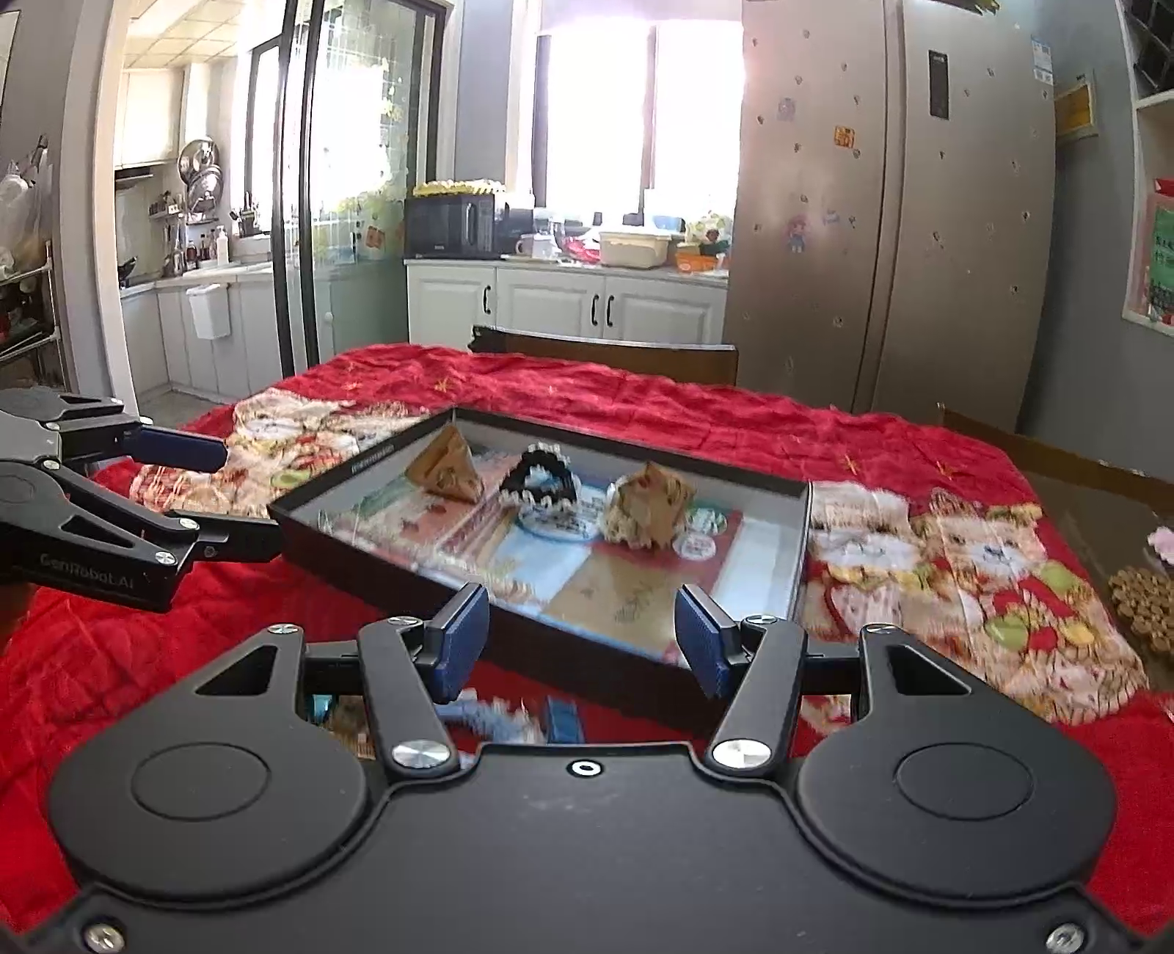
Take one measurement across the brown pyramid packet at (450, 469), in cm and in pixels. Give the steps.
Real span ≈ 5.6 cm
Edges: (426, 447), (481, 497)
Apparent span = sqrt((481 - 426)^2 + (497 - 447)^2) = 74 px
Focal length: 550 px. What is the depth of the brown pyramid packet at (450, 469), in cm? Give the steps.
Depth = focal length * real span / apparent span = 550 * 5.6 / 74 = 41.6 cm
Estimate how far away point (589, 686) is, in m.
0.24
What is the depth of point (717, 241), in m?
1.83
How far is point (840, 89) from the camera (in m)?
1.05
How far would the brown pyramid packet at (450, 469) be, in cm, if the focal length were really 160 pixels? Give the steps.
Depth = focal length * real span / apparent span = 160 * 5.6 / 74 = 12.1 cm
